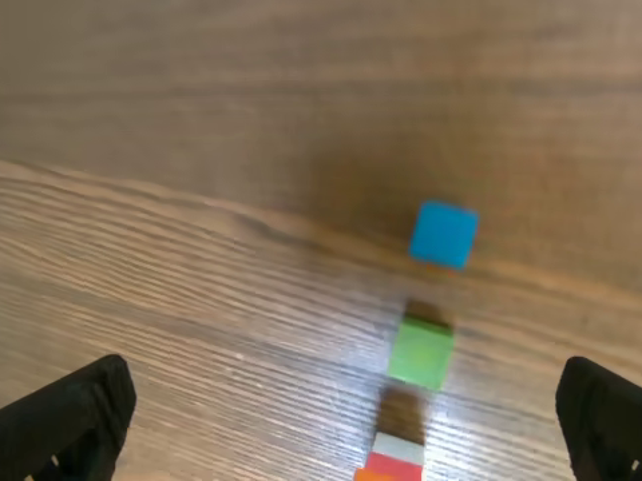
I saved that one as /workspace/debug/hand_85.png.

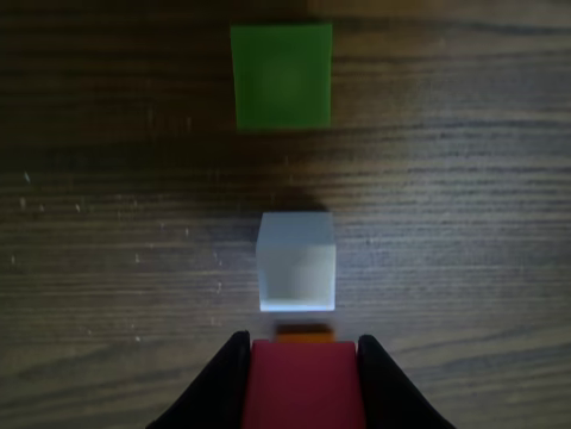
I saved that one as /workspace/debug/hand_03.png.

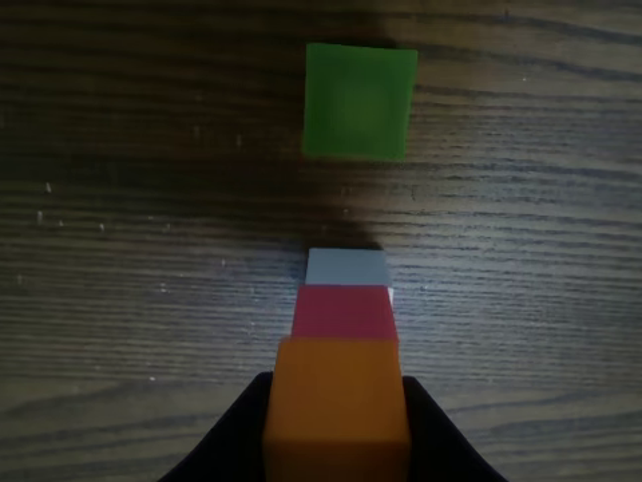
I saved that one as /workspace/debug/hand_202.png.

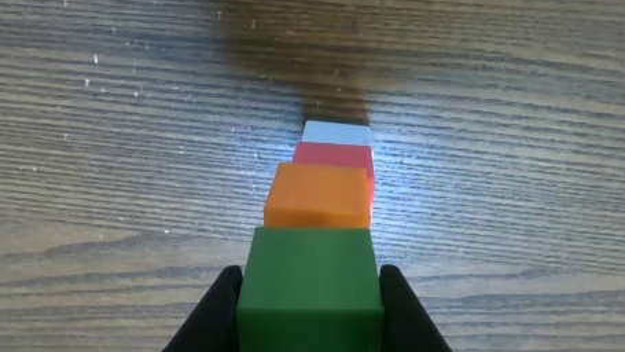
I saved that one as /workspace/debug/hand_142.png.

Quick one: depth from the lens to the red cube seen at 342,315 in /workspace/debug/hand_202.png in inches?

4.3 in.

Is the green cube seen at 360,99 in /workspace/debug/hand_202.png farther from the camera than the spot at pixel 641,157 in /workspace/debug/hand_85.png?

No.

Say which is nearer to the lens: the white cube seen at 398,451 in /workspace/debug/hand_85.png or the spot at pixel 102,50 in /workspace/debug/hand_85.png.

The white cube seen at 398,451 in /workspace/debug/hand_85.png.

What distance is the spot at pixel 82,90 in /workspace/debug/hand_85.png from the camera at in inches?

11.5 in.

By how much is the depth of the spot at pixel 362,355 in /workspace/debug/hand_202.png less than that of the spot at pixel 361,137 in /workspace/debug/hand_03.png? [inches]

1.7 in.

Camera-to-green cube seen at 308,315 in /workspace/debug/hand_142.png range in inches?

3.2 in.

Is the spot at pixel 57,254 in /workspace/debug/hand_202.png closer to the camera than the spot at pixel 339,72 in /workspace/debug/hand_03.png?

No.

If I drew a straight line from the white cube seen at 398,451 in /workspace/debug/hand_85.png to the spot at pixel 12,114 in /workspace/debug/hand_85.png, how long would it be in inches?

12.8 in.

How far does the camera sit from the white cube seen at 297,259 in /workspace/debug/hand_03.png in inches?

4.9 in.

